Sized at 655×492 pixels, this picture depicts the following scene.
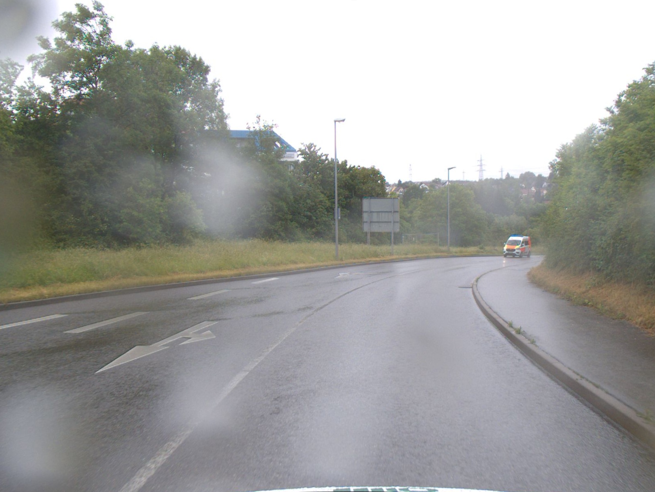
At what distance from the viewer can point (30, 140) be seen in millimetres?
29952

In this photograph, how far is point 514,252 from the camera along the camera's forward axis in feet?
238

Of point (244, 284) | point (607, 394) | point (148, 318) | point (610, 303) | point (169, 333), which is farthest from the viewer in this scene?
point (244, 284)

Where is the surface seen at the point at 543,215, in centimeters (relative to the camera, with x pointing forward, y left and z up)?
(2915, -966, 131)

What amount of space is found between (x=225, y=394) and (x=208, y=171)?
43.2 m

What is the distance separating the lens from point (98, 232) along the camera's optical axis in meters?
29.2

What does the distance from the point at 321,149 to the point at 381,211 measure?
23159mm

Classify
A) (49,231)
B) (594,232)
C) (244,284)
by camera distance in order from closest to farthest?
(594,232), (244,284), (49,231)

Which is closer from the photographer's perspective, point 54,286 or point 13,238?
point 54,286

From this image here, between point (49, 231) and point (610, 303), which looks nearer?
point (610, 303)

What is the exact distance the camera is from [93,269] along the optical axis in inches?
723

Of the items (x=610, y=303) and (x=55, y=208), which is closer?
(x=610, y=303)

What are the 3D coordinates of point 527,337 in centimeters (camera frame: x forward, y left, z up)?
(1031, -315, -137)

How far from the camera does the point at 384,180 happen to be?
78491 mm

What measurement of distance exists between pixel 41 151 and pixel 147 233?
6185 mm

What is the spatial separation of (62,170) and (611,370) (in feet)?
87.4

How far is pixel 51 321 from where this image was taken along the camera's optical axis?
12097mm

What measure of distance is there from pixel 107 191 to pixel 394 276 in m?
13.3

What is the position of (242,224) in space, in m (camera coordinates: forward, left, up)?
(59.48, 7.56, 1.82)

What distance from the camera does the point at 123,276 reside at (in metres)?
19.3

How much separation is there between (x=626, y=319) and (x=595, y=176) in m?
10.0

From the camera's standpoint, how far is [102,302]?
1527 cm

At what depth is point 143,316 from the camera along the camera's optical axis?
513 inches
